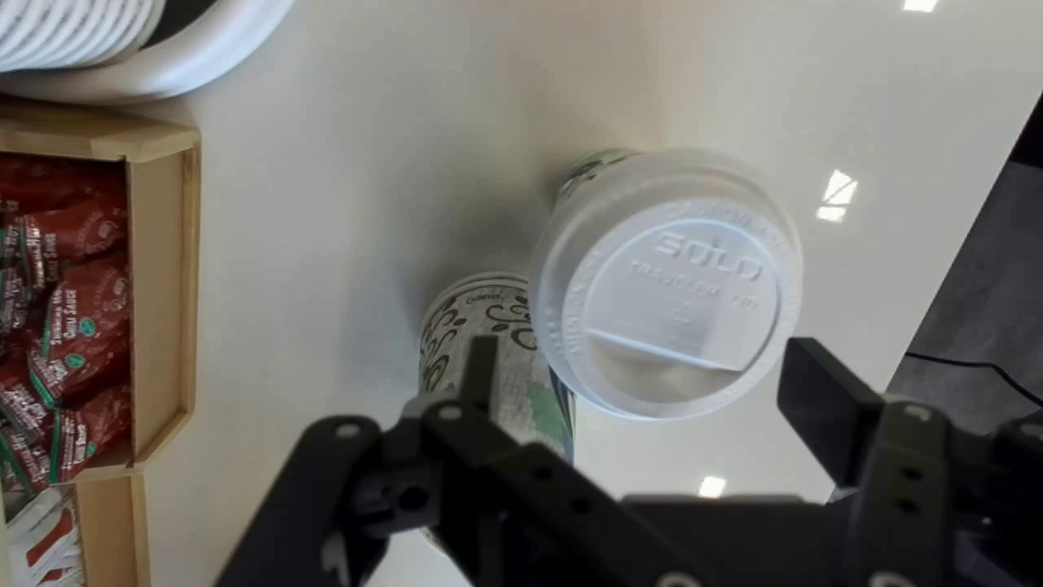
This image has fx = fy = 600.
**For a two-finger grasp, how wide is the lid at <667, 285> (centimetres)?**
roughly 8.3 centimetres

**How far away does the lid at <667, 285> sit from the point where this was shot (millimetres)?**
roughly 180 millimetres

